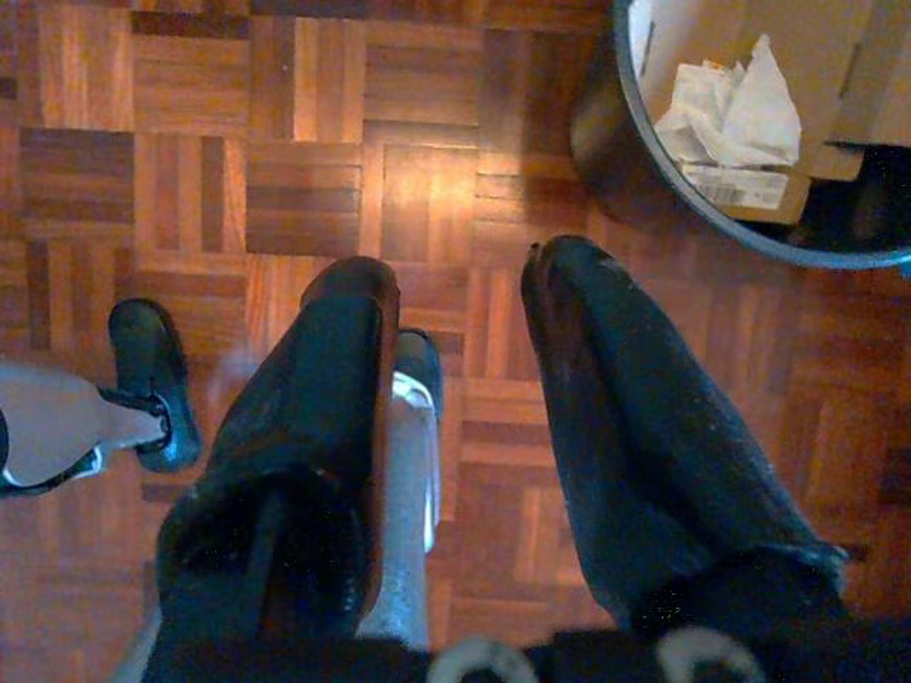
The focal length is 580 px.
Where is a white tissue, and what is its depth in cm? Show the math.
Pixel: (732, 117)
Endpoints: (706, 65), (743, 167)
Apparent size = sqrt((743 - 706)**2 + (167 - 65)**2) = 109 px
Physical size ~ 9.0 cm
Distance from the camera = focal length * physical size / apparent size = 580 * 9.0 / 109 = 47.9 cm
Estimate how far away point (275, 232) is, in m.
0.645
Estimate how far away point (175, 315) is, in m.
0.661
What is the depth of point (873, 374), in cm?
66.5
